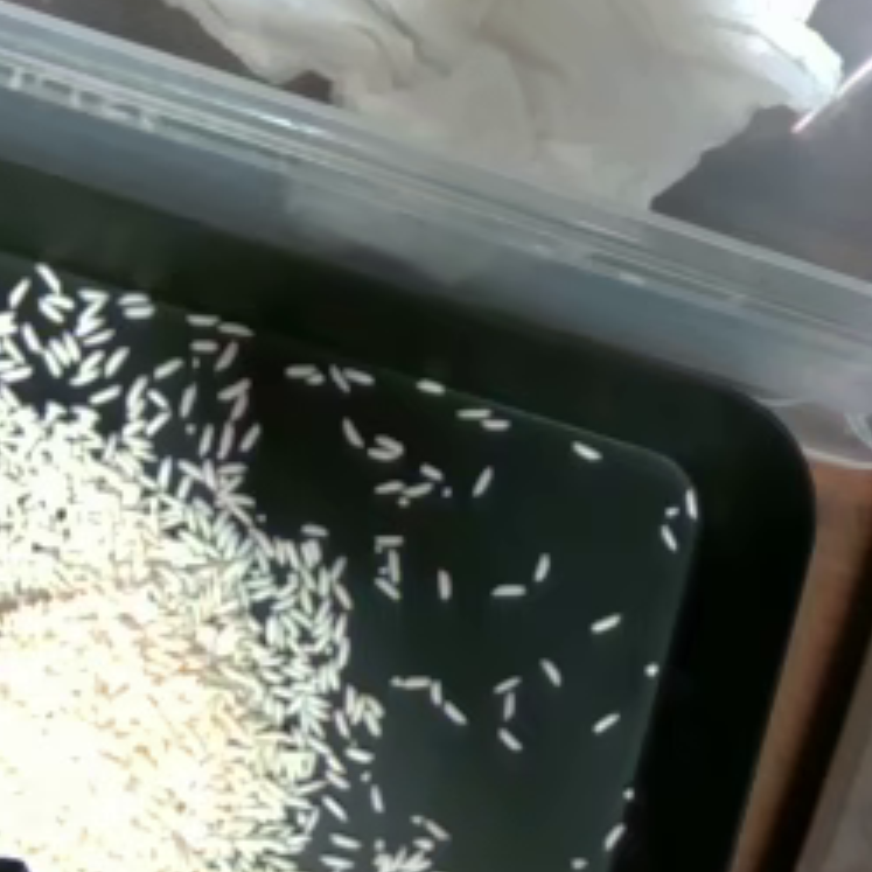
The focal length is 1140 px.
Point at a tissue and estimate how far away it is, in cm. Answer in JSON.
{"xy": [555, 22], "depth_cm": 23.5}
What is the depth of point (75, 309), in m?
0.239
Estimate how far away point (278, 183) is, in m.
0.181
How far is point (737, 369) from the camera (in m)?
0.240
